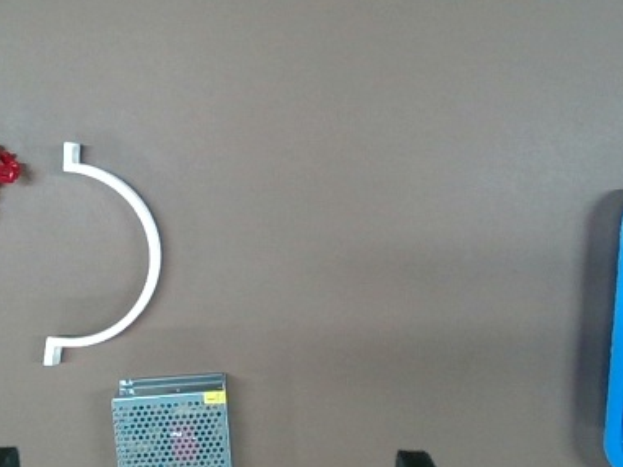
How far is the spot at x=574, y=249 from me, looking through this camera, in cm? 60.5 centimeters
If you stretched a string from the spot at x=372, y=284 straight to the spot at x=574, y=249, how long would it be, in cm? 18.9 centimeters
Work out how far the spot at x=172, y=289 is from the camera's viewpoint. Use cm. 56.6 centimeters
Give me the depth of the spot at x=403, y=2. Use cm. 57.8 centimeters
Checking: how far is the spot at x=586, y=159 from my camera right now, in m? 0.603 meters
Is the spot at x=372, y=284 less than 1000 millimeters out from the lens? yes
